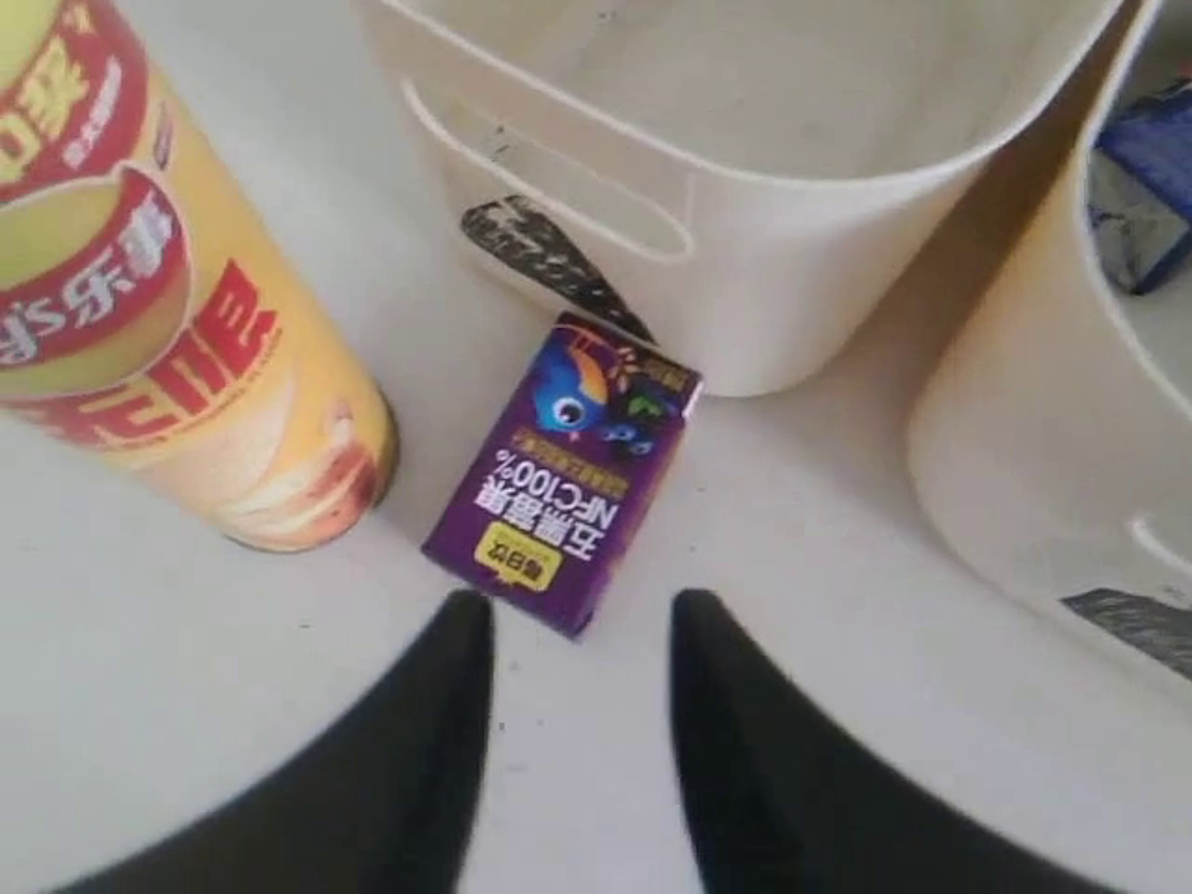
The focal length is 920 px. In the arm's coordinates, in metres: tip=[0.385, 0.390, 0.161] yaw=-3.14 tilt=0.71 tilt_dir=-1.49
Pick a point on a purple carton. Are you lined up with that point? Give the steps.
Purple carton: pixel (541, 522)
Spot straight below the gripper: (613, 702)
Error right in the picture ≈ -0.021 m
Error up in the picture ≈ 0.047 m
Picture right, in the arm's axes = (cos(yaw), sin(yaw)) = (cos(-3.14), sin(-3.14)) = (-1.000, -0.002)
Picture up, in the arm's axes = (-sin(yaw), cos(yaw)) = (0.002, -1.000)
Move = error right × picture right + error up × picture up = -0.021 × (-1.000, -0.002) + 0.047 × (0.002, -1.000) = (0.021, -0.047) m
Goal = tip + move = (0.385, 0.390) + (0.021, -0.047) = (0.406, 0.343) m
Length of the move = √(0.021² + (-0.047)²) = 0.051 m
Lined up (within 0.02 m)? 0.051 ≥ 0.02, so no
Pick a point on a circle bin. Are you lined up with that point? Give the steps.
Circle bin: pixel (714, 176)
Spot straight below the gripper: (613, 702)
Error right in the picture ≈ 0.020 m
Error up in the picture ≈ 0.085 m
Picture right, in the arm's axes = (cos(yaw), sin(yaw)) = (cos(-3.14), sin(-3.14)) = (-1.000, -0.002)
Picture up, in the arm's axes = (-sin(yaw), cos(yaw)) = (0.002, -1.000)
Move = error right × picture right + error up × picture up = 0.020 × (-1.000, -0.002) + 0.085 × (0.002, -1.000) = (-0.020, -0.085) m
Goal = tip + move = (0.385, 0.390) + (-0.020, -0.085) = (0.365, 0.305) m
Length of the move = √((-0.020)² + (-0.085)²) = 0.087 m
Lined up (within 0.02 m)? 0.087 ≥ 0.02, so no
